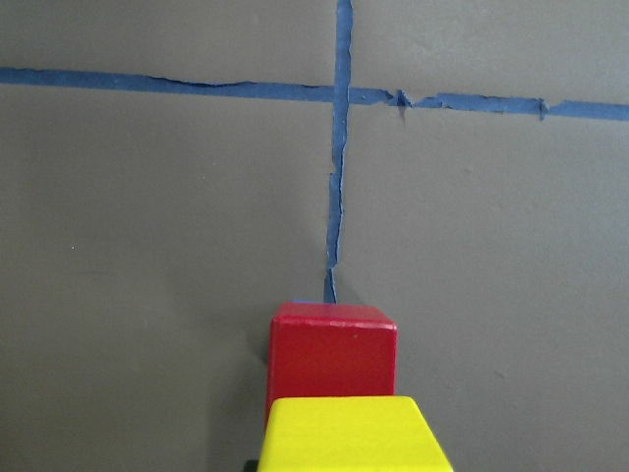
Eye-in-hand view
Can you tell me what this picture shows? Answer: It shows a yellow block in front of a red one on a grayish-brown surface crossed by strips of torn blue tape.
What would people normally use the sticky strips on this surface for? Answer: Tape like that is normally used for marking lines or masking off areas.
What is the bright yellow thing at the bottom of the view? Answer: It looks like a smooth, solid-colored block.
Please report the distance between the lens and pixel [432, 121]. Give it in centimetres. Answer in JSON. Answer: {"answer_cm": 28.2}
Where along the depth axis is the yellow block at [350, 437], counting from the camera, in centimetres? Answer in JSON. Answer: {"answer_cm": 14.2}
